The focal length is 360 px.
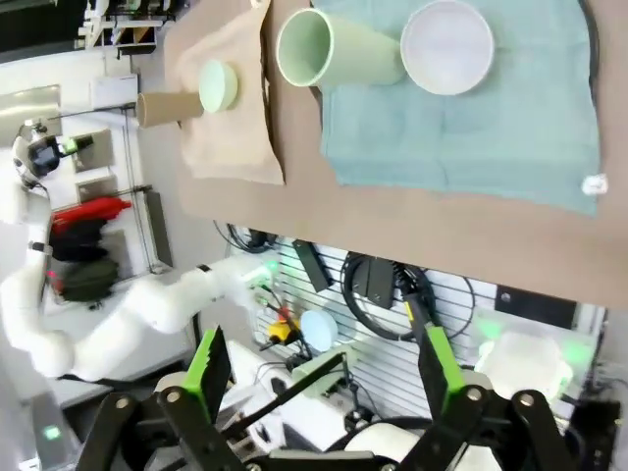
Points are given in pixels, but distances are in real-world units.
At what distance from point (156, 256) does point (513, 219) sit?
439.6 centimetres

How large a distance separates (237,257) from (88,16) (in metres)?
2.724

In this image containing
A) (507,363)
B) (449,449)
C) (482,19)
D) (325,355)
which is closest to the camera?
(449,449)

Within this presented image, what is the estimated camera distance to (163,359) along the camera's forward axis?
440.9 centimetres

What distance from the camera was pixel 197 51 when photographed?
2.489 feet

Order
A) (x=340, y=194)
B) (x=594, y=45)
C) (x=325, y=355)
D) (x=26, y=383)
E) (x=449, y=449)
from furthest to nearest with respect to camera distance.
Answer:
(x=26, y=383) > (x=325, y=355) > (x=340, y=194) > (x=594, y=45) > (x=449, y=449)

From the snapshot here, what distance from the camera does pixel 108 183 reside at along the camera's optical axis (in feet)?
11.679

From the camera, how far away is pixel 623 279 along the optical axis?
29.8cm

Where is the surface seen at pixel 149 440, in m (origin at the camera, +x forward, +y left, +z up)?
(0.089, 0.051, -0.060)

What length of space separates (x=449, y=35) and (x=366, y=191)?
10.46 inches

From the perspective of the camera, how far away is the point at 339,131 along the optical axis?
52.3 centimetres

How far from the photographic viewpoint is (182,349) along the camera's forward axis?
4566mm

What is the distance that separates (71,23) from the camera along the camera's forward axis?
270.1 centimetres

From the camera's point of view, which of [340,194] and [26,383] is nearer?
[340,194]

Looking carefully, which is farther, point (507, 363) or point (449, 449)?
point (507, 363)

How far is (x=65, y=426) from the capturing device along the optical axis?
3.082 metres

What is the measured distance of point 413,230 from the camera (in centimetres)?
50.3

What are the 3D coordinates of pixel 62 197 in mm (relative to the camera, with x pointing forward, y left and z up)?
(3203, 2768, 495)

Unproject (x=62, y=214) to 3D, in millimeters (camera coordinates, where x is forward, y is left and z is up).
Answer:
(3071, 2642, 299)

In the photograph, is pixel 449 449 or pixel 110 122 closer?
pixel 449 449

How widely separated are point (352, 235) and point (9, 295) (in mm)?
827

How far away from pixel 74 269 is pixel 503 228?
13.743 ft

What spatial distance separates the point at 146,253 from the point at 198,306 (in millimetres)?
3682
